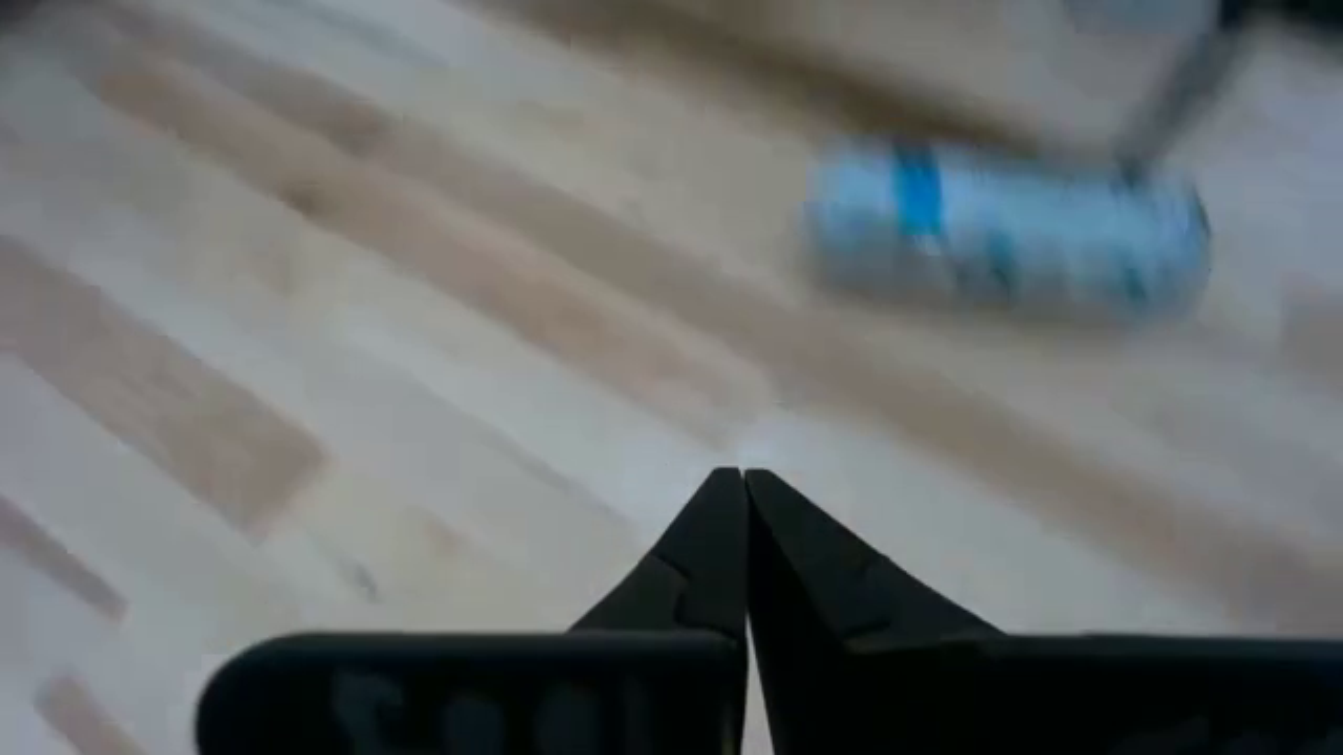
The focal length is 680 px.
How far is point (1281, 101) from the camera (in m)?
0.383
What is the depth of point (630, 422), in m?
0.304
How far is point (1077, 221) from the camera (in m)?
0.285
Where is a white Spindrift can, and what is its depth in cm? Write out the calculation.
Pixel: (953, 223)
Edges: (808, 208), (1207, 253)
Apparent size = sqrt((1207 - 808)^2 + (253 - 208)^2) = 402 px
Real size: about 16.8 cm
Distance from the camera = focal length * real size / apparent size = 680 * 16.8 / 402 = 28.4 cm
